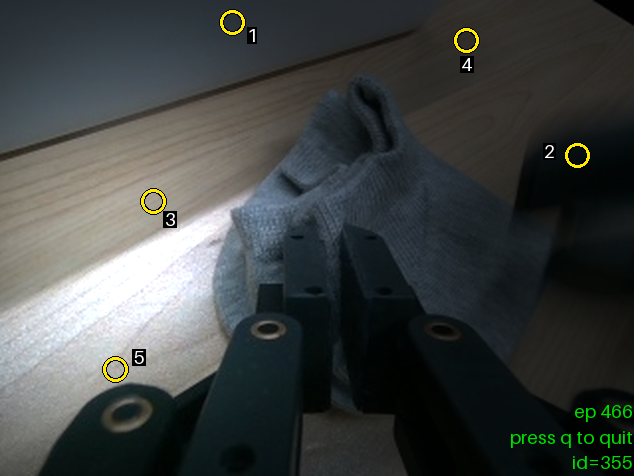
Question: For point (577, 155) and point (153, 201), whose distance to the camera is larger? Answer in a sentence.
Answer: It would be point (153, 201).

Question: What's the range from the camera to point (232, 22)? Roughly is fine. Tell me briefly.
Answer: Depth: 138 millimeters.

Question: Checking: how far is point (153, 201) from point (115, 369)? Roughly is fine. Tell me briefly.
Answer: Around 51 millimeters.

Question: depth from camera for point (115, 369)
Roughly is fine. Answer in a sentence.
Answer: It's about 97 millimeters away.

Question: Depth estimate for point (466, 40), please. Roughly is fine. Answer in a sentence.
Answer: The depth is 267 millimeters.

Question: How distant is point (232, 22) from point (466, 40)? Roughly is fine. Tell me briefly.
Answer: About 182 millimeters.

